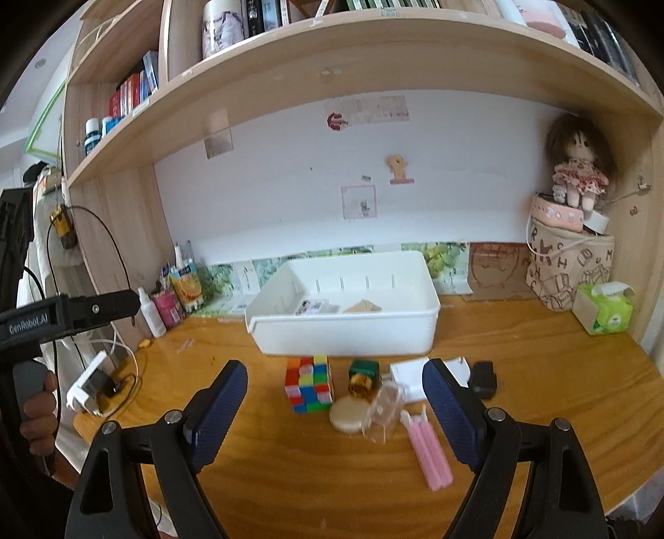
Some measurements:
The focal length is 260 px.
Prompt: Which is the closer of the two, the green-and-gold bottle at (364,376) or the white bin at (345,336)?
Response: The green-and-gold bottle, I think.

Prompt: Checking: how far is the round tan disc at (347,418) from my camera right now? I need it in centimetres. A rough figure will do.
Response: About 28 centimetres.

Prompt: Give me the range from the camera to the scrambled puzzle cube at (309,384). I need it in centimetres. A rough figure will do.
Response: Estimated at 29 centimetres.

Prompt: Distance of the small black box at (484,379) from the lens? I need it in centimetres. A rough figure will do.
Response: Its depth is about 28 centimetres.

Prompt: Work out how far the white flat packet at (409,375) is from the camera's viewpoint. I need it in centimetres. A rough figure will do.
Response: Depth: 31 centimetres.

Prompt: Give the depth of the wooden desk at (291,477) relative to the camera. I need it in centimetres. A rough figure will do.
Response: I'd estimate 23 centimetres.

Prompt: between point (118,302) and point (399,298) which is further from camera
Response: Point (399,298) is the more distant one.

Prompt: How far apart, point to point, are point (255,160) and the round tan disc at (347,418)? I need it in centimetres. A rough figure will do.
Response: Looks like 54 centimetres.

